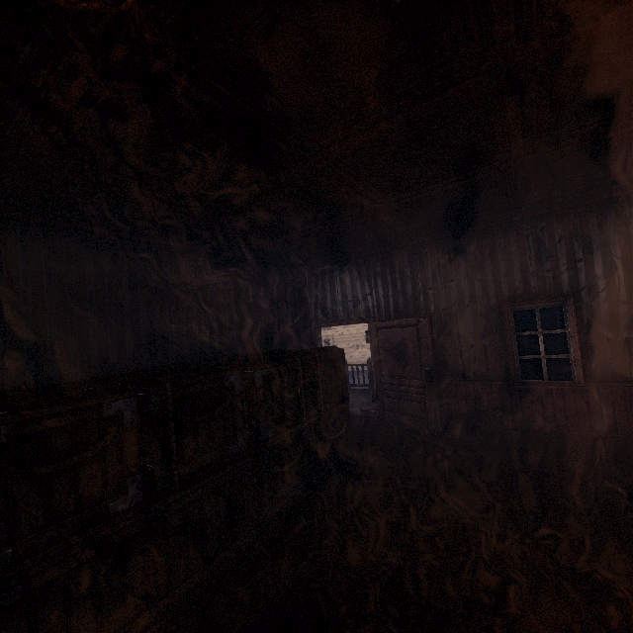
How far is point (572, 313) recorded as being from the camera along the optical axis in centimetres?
527

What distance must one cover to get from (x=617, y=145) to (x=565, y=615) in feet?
15.6

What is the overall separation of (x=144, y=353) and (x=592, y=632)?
5.40m

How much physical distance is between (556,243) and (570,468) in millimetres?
3577

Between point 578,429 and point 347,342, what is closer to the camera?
point 578,429

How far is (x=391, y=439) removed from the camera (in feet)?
19.1

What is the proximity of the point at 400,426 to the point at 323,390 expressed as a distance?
2.73 metres

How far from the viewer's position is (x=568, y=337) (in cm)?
538

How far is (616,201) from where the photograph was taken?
16.4 feet

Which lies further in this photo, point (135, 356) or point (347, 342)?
point (347, 342)

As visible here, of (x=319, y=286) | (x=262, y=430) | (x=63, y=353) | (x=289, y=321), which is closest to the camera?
(x=262, y=430)

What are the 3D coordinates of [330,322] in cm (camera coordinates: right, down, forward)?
(36, 16, 795)

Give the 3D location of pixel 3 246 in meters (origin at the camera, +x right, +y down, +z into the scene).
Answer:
(-3.60, -0.80, 3.64)

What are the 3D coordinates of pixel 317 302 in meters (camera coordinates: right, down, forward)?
(0.04, -0.37, 8.27)

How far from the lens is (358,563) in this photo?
2844mm

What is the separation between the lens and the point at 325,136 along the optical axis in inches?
119

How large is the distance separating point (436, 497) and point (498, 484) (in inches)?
33.5

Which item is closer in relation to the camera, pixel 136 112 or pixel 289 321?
pixel 136 112

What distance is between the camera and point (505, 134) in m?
3.27

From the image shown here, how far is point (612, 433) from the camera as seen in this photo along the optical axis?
16.5ft

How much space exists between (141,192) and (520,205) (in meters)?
5.91

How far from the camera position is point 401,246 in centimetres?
689

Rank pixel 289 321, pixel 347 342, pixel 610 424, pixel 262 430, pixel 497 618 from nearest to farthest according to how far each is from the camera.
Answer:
pixel 497 618 → pixel 262 430 → pixel 610 424 → pixel 289 321 → pixel 347 342
